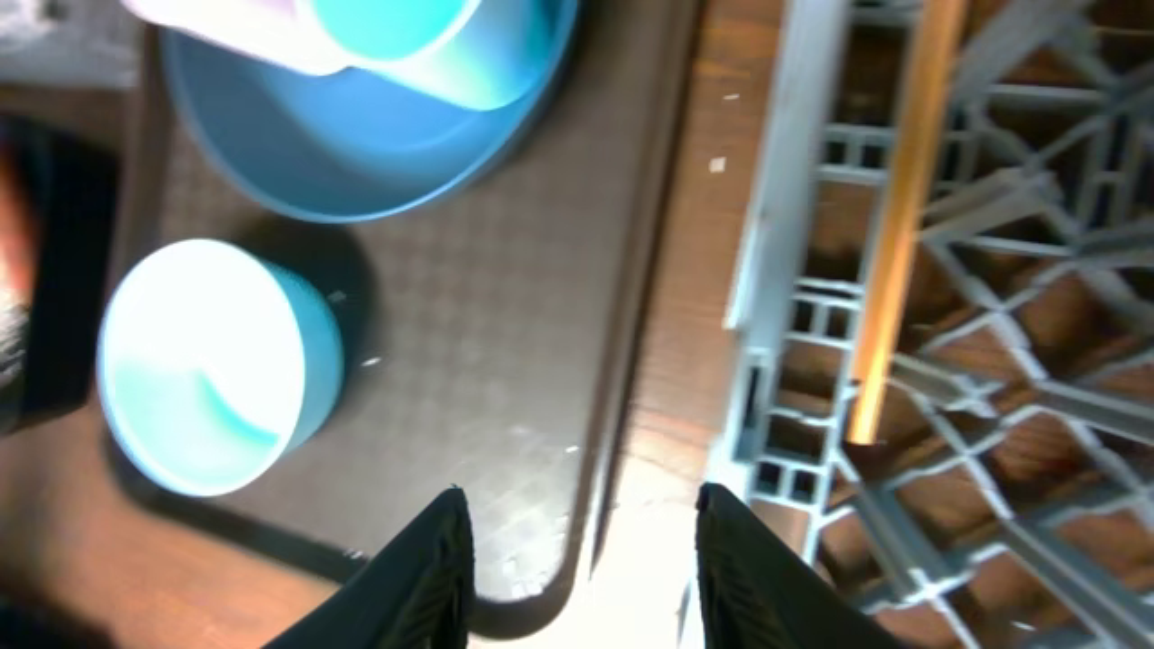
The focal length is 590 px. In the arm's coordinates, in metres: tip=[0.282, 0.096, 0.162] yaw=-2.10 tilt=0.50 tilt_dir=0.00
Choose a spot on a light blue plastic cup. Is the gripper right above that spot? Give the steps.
Light blue plastic cup: at (219, 354)
Where the gripper would land: (675, 400)
Gap right in the image ~ -0.252 m
Gap up in the image ~ 0.016 m
Image right, in the arm's axes = (cos(yaw), sin(yaw)) = (cos(-2.10), sin(-2.10)) = (-0.505, -0.863)
Image up, in the arm's axes = (-sin(yaw), cos(yaw)) = (0.863, -0.505)
Move = gap right * image right + gap up * image up = -0.252 * (-0.505, -0.863) + 0.016 * (0.863, -0.505) = (0.141, 0.209) m
New position = tip + move = (0.282, 0.096) + (0.141, 0.209) = (0.423, 0.305) m
Distance to move = sqrt(0.141**2 + 0.209**2) = 0.252 m
Lined up (within 0.02 m)? 0.252 >= 0.02, so no
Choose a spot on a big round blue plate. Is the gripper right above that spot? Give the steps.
Big round blue plate: at (343, 146)
Where the gripper would land: (675, 400)
Gap right in the image ~ -0.166 m
Gap up in the image ~ 0.124 m
Image right, in the arm's axes = (cos(yaw), sin(yaw)) = (cos(-2.10), sin(-2.10)) = (-0.505, -0.863)
Image up, in the arm's axes = (-sin(yaw), cos(yaw)) = (0.863, -0.505)
Move = gap right * image right + gap up * image up = -0.166 * (-0.505, -0.863) + 0.124 * (0.863, -0.505) = (0.191, 0.081) m
New position = tip + move = (0.282, 0.096) + (0.191, 0.081) = (0.473, 0.177) m
Distance to move = sqrt(0.191**2 + 0.081**2) = 0.207 m
Lined up (within 0.02 m)? 0.207 >= 0.02, so no
